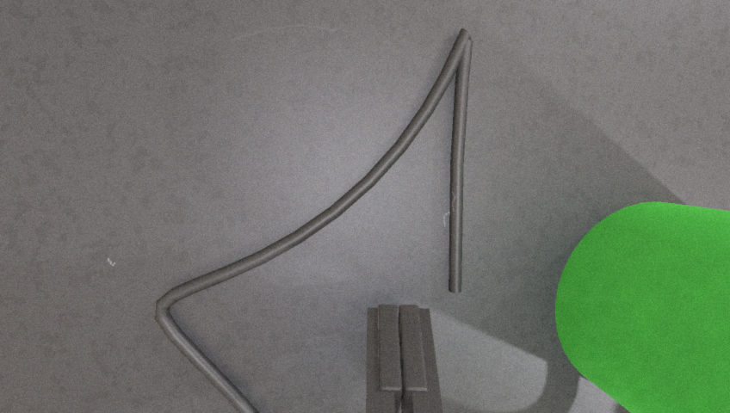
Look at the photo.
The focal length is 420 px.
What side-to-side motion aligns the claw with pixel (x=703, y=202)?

Right: 11.9 centimetres.

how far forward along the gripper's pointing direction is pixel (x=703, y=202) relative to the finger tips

About 4.2 centimetres.

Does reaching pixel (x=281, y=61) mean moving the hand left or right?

Left.

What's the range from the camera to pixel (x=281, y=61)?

About 13.1 centimetres.

